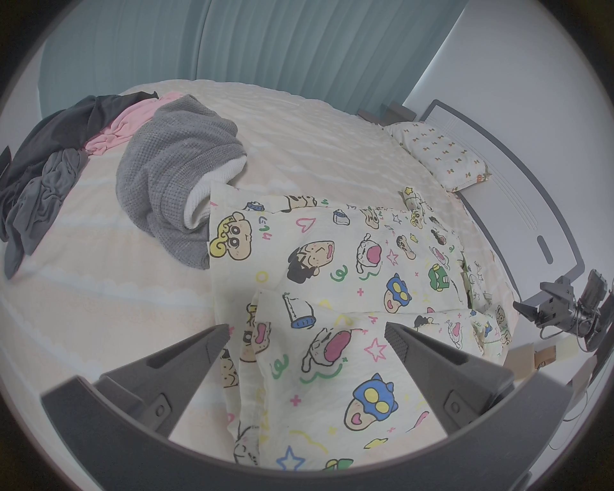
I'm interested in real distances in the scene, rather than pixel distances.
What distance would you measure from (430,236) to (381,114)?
1607mm

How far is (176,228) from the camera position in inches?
4.94

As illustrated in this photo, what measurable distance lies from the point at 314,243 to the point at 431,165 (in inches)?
37.17

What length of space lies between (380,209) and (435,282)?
0.521 feet

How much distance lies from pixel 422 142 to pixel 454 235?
0.797 meters

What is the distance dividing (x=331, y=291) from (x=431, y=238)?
11.52 inches

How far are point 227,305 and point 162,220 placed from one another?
0.311ft

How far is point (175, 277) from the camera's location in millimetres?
127

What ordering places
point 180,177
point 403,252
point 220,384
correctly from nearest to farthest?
1. point 220,384
2. point 180,177
3. point 403,252

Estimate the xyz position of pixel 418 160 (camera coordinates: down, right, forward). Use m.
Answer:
(-0.482, 0.641, 0.769)

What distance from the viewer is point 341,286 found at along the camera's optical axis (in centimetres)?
16.2

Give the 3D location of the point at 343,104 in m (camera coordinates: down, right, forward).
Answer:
(-1.205, 0.323, 1.133)

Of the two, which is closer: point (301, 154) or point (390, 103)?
point (301, 154)

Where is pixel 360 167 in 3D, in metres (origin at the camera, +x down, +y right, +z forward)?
(-0.194, 0.134, 0.376)

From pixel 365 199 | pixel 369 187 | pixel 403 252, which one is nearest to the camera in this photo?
pixel 403 252

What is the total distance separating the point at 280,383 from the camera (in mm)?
96

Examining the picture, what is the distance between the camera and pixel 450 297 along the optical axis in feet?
0.717

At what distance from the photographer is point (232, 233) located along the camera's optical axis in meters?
0.148

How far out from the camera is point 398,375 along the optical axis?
0.384ft

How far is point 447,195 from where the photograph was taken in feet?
2.081

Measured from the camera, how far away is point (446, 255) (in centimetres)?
29.0

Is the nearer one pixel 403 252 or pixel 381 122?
pixel 403 252

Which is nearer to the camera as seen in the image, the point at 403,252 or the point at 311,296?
the point at 311,296
